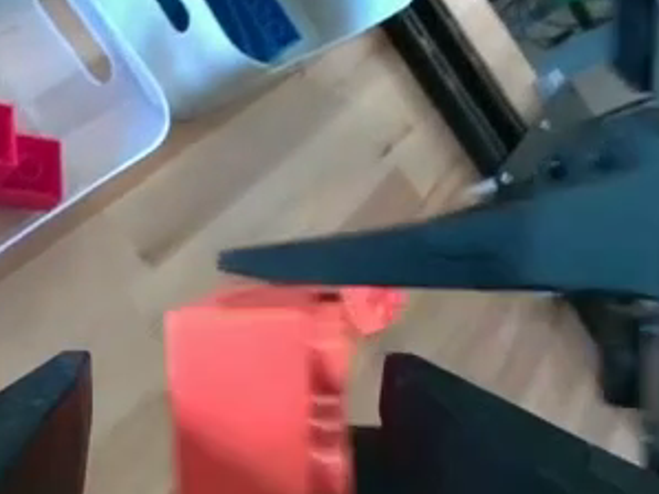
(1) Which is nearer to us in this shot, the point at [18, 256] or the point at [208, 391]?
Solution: point at [208, 391]
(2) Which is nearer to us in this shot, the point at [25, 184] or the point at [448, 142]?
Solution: point at [25, 184]
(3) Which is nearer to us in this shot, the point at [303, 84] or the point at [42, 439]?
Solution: point at [42, 439]
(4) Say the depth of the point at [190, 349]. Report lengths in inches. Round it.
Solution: 4
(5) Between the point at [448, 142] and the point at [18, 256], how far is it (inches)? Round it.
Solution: 15
